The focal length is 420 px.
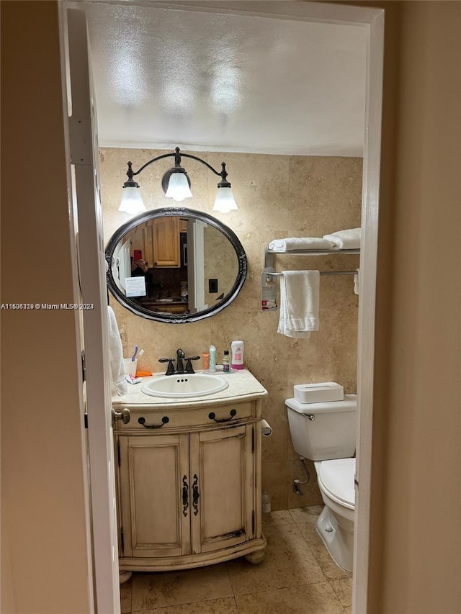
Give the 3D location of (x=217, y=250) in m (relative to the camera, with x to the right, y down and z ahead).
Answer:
(-0.07, -0.33, 2.45)

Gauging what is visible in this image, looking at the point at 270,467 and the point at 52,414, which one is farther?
the point at 270,467

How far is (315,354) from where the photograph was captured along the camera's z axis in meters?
2.66

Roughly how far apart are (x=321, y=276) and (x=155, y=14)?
1.80m

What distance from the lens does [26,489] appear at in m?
0.93

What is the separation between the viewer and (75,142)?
0.93 m

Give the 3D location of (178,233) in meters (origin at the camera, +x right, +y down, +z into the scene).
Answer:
(-0.29, -0.42, 2.38)

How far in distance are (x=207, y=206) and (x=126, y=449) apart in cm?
138

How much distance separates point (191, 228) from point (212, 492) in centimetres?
141

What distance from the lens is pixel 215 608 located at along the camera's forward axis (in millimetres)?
1935

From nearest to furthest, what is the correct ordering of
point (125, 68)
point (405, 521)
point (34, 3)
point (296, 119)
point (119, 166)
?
point (34, 3), point (405, 521), point (125, 68), point (296, 119), point (119, 166)

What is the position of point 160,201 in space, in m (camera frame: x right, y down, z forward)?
(-0.39, -0.59, 2.35)

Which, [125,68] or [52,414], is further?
[125,68]

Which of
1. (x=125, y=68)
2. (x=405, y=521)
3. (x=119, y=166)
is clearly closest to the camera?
(x=405, y=521)

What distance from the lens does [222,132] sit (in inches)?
81.7

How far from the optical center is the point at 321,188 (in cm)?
256

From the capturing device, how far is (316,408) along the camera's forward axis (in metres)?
2.47

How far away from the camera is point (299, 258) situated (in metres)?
2.57

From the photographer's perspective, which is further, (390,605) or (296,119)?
(296,119)

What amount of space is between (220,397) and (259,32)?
58.7 inches

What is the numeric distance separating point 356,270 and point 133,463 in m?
1.70

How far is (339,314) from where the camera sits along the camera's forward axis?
2680 mm

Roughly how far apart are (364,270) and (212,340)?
1534 millimetres
